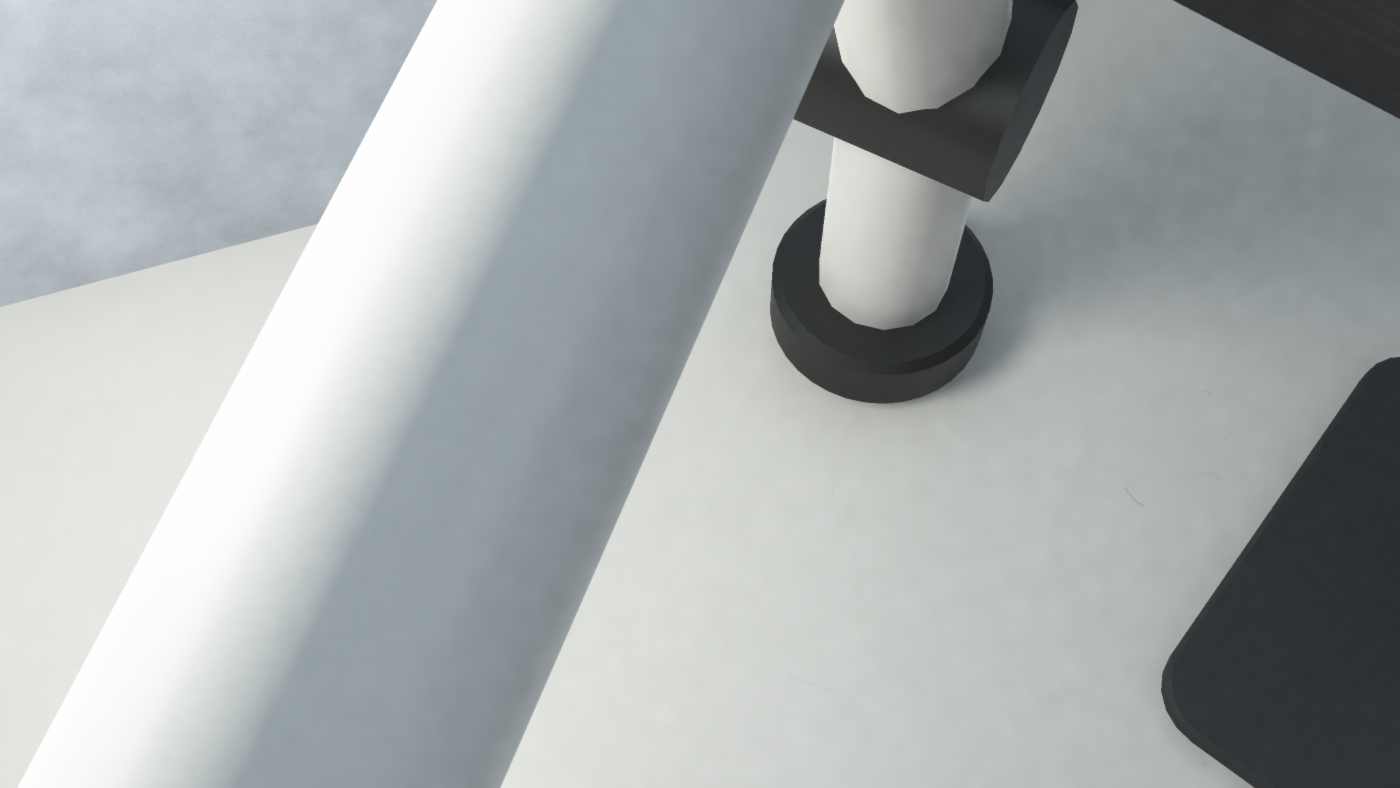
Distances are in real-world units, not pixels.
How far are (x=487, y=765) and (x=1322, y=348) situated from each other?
22.56 inches

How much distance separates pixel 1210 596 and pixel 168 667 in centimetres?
51.7

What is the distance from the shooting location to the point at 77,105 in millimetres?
582

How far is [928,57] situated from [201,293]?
1.304 feet

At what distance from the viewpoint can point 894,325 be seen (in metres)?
0.622

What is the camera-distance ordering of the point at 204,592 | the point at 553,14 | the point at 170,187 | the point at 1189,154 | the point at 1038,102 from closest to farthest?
the point at 204,592 → the point at 553,14 → the point at 1038,102 → the point at 170,187 → the point at 1189,154

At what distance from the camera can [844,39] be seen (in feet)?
1.493

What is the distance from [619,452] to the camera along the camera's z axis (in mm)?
198

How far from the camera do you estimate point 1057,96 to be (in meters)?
0.729

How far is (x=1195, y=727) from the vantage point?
1.856ft

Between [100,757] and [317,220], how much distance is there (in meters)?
0.550

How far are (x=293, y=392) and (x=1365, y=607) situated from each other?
0.530 metres

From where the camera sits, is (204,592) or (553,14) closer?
(204,592)

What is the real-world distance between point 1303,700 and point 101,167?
21.86 inches

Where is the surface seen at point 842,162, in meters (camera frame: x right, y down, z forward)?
(0.055, -0.090, 0.548)

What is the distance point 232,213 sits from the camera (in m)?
0.669

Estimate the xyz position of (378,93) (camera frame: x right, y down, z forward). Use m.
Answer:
(-0.144, -0.135, 0.631)

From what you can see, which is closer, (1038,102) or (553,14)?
(553,14)

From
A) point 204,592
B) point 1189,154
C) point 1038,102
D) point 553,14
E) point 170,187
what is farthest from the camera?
point 1189,154

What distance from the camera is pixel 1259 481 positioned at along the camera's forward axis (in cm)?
62.7

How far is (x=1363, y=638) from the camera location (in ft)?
1.910

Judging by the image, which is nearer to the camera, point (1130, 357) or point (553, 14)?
point (553, 14)

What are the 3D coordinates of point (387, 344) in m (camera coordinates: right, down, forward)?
(-0.041, -0.006, 0.183)
